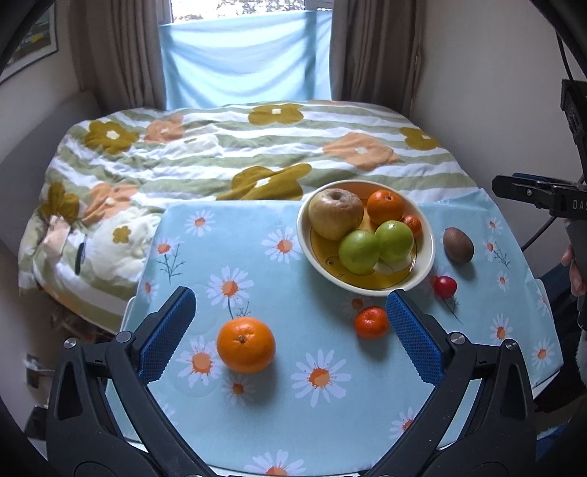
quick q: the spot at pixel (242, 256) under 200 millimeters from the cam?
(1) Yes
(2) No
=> 2
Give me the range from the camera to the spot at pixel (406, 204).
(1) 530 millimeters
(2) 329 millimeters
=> 2
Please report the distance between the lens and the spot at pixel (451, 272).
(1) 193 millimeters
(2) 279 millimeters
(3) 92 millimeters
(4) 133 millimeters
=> 2
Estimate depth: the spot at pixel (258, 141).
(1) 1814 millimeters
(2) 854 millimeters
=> 2
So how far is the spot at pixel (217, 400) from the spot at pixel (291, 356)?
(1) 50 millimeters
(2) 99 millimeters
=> 2
